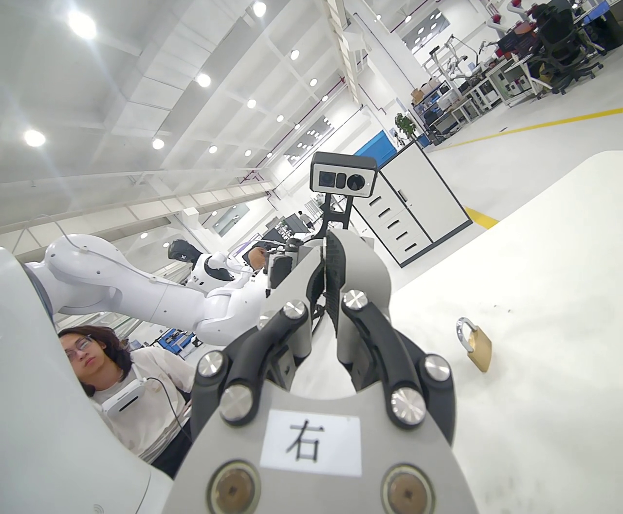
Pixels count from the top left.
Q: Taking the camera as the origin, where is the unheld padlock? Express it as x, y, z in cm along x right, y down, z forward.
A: 19.1, 12.6, 27.0
